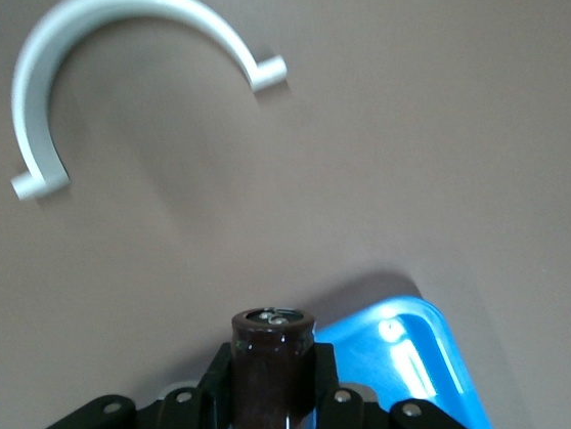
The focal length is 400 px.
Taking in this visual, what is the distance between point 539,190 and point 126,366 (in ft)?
1.181

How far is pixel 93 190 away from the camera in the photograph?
296 millimetres

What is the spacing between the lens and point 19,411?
1.049ft

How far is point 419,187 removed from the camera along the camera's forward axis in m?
0.305

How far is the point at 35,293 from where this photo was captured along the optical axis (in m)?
0.306

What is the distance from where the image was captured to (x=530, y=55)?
11.53 inches

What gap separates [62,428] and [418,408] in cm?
9.4

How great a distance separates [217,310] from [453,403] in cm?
20.8

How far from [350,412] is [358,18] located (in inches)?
10.43

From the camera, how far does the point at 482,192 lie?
307 millimetres

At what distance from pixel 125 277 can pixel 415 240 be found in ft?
0.749

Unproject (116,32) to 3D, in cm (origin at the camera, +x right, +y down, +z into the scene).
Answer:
(-11.6, -12.5, 28.0)

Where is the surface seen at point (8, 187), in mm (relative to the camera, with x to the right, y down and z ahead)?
(-200, -19, 293)

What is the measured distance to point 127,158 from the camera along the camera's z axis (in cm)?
29.3

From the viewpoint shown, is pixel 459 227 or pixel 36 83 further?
pixel 459 227

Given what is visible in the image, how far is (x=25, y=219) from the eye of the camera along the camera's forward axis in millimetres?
297

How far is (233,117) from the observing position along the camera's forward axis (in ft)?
0.957

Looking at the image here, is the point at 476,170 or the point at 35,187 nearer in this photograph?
the point at 35,187

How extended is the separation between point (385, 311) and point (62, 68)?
28.6 centimetres

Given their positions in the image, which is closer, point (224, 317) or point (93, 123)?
point (93, 123)

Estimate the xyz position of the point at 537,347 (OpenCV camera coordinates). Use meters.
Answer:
(0.219, 0.115, 0.329)
